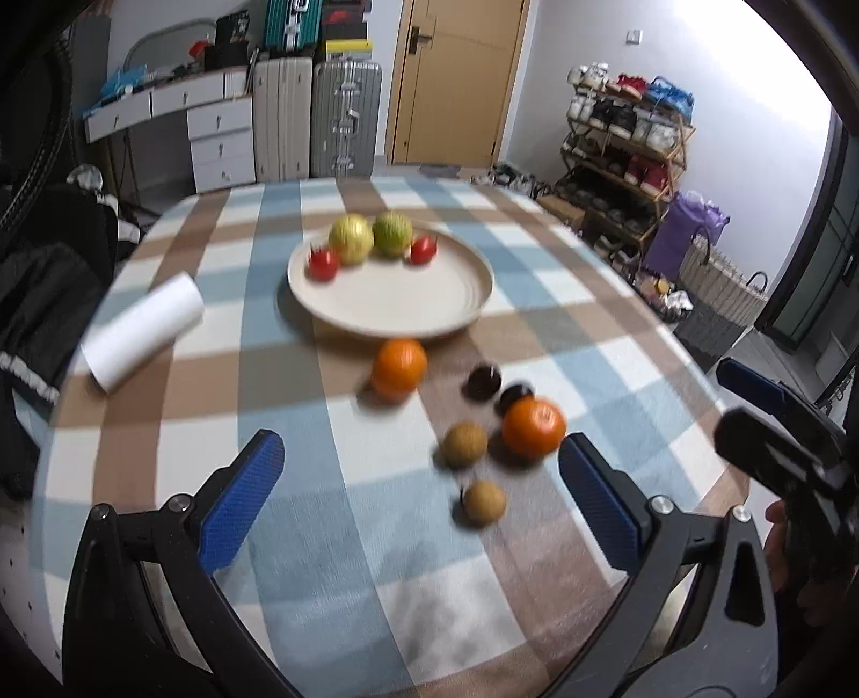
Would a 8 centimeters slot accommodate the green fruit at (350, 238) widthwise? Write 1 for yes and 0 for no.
1
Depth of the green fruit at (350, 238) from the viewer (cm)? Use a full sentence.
The camera is separated from the green fruit at (350, 238) by 31.2 centimeters.
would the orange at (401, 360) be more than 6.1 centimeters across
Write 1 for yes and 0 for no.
0
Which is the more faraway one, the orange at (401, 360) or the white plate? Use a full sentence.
In this photo, of the orange at (401, 360) and the white plate, the more distant one is the white plate.
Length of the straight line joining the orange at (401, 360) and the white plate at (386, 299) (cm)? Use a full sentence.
The segment joining the orange at (401, 360) and the white plate at (386, 299) has a length of 11.2 centimeters.
